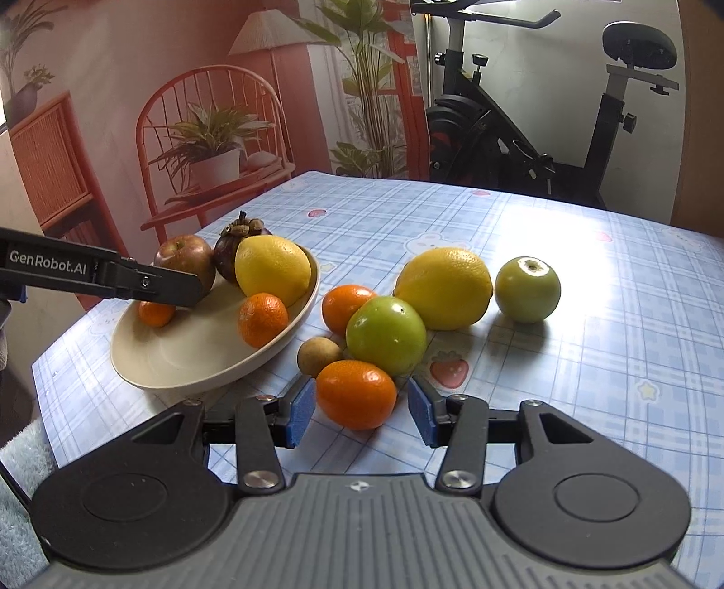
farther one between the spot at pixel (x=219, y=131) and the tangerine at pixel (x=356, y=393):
the spot at pixel (x=219, y=131)
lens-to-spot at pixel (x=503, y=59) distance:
37.1 inches
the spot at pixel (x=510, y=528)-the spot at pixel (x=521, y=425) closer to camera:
the spot at pixel (x=510, y=528)
